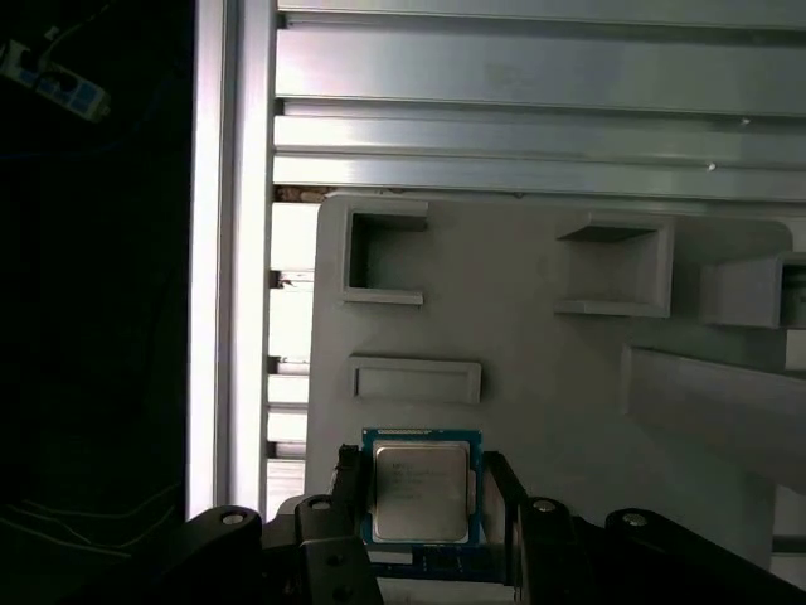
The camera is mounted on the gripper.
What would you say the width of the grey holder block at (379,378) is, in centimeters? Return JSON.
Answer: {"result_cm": 1.8}
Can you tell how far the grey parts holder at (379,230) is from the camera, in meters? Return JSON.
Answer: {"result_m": 0.223}
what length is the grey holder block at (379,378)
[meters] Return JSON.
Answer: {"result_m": 0.056}
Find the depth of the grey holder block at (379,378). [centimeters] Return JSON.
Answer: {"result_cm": 21.7}
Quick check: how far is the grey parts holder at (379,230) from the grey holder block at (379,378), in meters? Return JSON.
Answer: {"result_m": 0.066}
